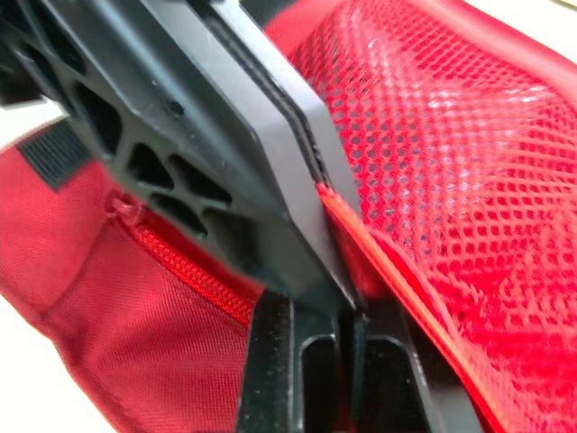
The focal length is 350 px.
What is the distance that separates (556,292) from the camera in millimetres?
97

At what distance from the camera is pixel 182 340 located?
95 mm

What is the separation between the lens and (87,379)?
9.5cm

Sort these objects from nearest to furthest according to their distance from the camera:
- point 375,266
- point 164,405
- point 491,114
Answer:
point 375,266 < point 164,405 < point 491,114

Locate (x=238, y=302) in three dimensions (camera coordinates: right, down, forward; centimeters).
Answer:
(-1.3, 2.3, 9.1)

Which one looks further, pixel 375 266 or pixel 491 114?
pixel 491 114

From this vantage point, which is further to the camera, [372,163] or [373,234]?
[372,163]

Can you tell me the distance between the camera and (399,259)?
0.062m

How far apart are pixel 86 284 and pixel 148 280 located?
0.021 meters

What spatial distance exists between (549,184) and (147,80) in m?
0.125

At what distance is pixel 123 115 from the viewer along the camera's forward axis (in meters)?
0.062

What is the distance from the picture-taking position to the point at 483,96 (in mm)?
126

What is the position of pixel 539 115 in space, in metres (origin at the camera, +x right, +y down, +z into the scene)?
(0.093, -0.037, 0.128)

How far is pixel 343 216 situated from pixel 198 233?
2.8 centimetres

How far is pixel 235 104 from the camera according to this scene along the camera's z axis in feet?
0.192

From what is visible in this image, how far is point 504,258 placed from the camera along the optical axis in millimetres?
99

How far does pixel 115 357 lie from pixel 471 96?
14.3cm

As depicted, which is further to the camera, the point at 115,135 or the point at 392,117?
the point at 392,117

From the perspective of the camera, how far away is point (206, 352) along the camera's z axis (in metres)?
0.093

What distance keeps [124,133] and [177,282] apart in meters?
0.047

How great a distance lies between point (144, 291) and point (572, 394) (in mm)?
113

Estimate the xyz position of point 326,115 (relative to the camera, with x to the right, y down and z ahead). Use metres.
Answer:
(0.007, -0.018, 0.062)

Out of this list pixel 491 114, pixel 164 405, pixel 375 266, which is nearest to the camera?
pixel 375 266
